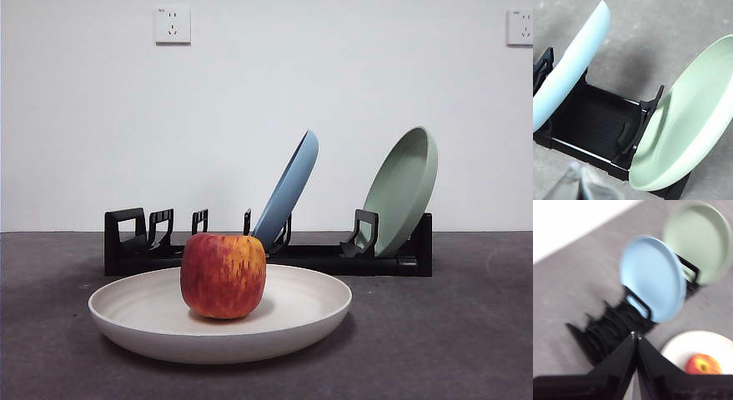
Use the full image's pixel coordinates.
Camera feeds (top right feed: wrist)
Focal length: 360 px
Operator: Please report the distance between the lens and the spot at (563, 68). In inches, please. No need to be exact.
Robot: 13 in
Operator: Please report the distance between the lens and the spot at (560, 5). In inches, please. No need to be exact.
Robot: 26 in
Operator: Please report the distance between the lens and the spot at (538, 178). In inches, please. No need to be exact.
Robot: 18 in
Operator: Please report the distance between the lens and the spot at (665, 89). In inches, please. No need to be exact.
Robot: 22 in
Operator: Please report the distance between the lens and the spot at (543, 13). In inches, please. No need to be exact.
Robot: 25 in
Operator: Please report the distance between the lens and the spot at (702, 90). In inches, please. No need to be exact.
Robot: 18 in
